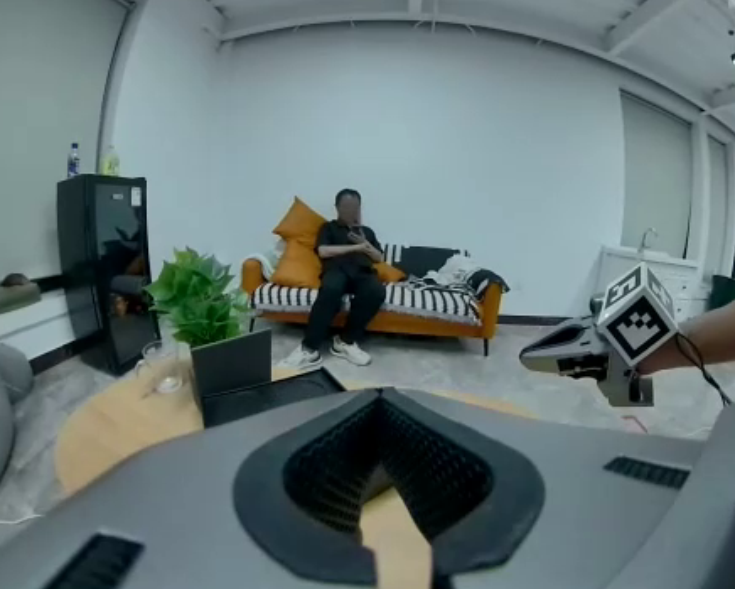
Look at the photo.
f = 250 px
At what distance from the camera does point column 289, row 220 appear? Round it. The camera is 185 centimeters from point column 289, row 220.
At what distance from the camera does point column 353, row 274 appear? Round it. The camera is 163 centimeters from point column 353, row 274.
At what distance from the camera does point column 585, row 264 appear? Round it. The camera is 196 centimeters from point column 585, row 264.
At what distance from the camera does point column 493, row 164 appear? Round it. The camera is 185 centimeters from point column 493, row 164.
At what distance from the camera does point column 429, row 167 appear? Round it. The camera is 193 centimeters from point column 429, row 167.
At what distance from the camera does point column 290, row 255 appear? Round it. The camera is 175 centimeters from point column 290, row 255.
